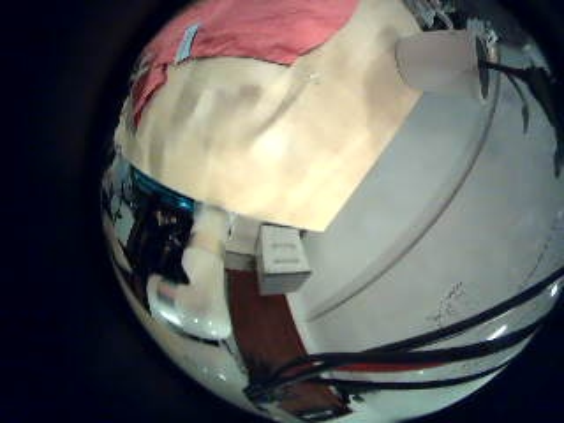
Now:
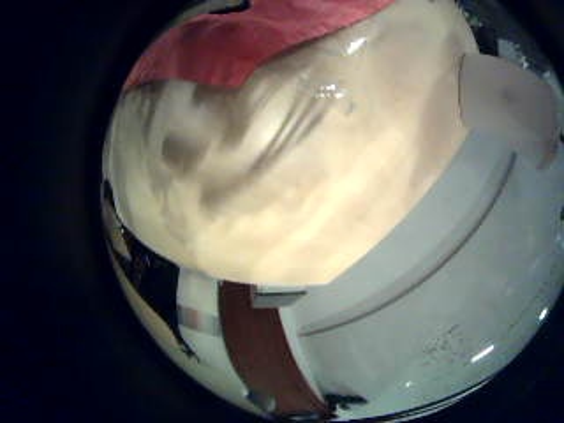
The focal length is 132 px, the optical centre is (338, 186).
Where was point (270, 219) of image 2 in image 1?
[279, 143]
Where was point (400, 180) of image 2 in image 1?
[359, 125]
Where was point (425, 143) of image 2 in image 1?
[372, 100]
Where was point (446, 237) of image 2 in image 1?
[432, 198]
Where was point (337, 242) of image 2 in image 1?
[322, 172]
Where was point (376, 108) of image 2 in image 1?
[331, 81]
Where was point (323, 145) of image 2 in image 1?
[306, 100]
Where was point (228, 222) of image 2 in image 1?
[254, 145]
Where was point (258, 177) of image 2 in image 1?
[275, 115]
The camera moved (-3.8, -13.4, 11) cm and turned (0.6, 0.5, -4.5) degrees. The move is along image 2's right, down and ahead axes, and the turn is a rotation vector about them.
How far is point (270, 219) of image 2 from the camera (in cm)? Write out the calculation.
In image 1: (279, 143)
Lens distortion: too large to triangulate
Estimated depth ~ 14.1 cm
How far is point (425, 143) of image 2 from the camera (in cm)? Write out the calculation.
In image 1: (372, 100)
Lens distortion: too large to triangulate
Estimated depth ~ 17.8 cm
